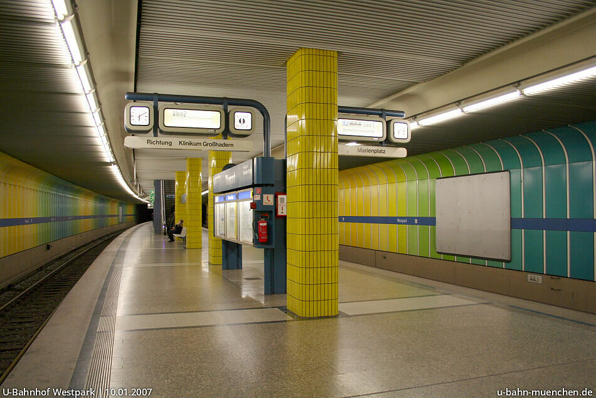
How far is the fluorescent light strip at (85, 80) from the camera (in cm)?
530.3
